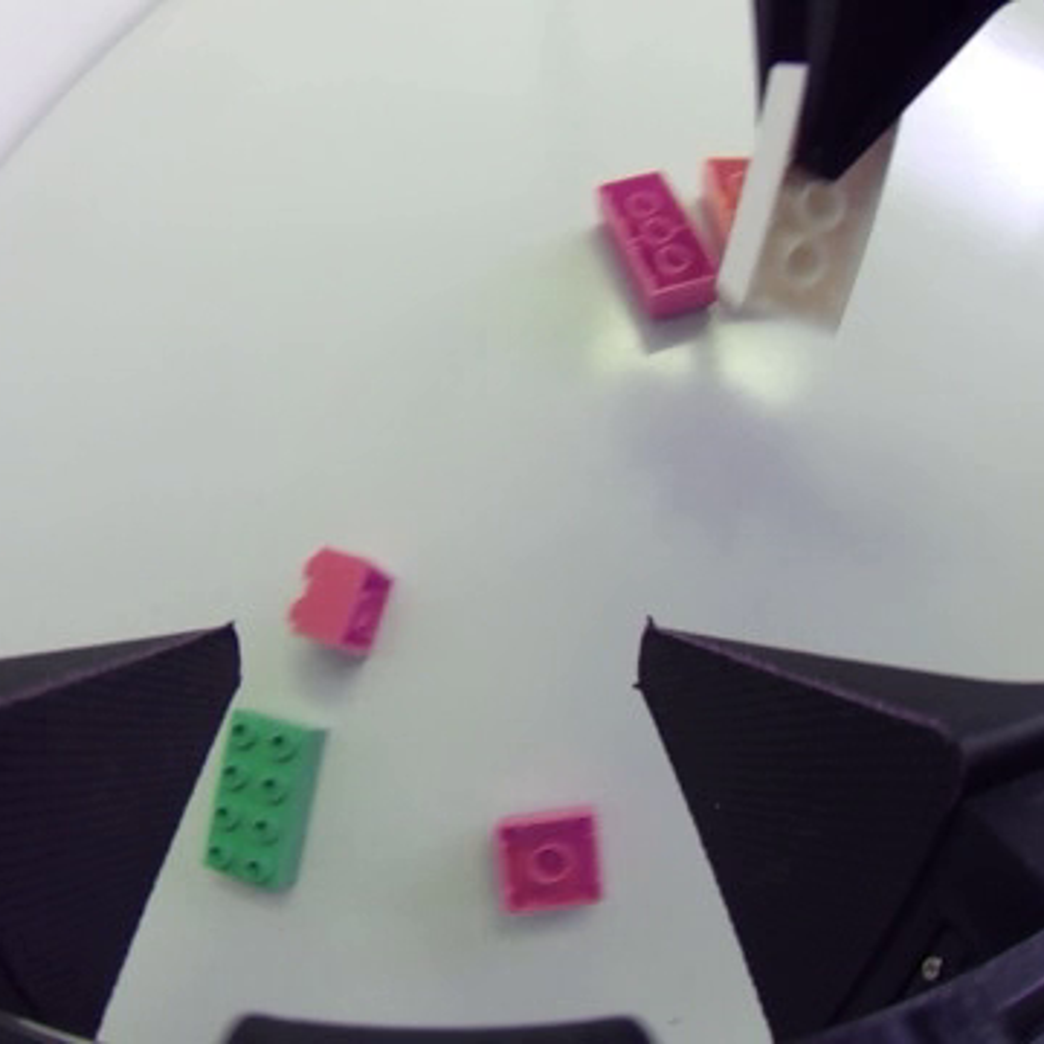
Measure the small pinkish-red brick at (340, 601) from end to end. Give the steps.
Real span ≈ 3.3 cm
Opposite edges: (324, 646), (358, 554)
Span in pixels = √((358 − 324)² + (646 − 554)²) = 98 px
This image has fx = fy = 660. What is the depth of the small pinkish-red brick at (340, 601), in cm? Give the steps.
Depth = focal length × real span / span in pixels = 660 × 3.3 / 98 = 22.2 cm
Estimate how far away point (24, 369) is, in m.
0.335
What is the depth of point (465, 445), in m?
0.255
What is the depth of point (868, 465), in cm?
21.5
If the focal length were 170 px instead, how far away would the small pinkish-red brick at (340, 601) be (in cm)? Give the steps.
Depth = focal length × real span / span in pixels = 170 × 3.3 / 98 = 5.7 cm
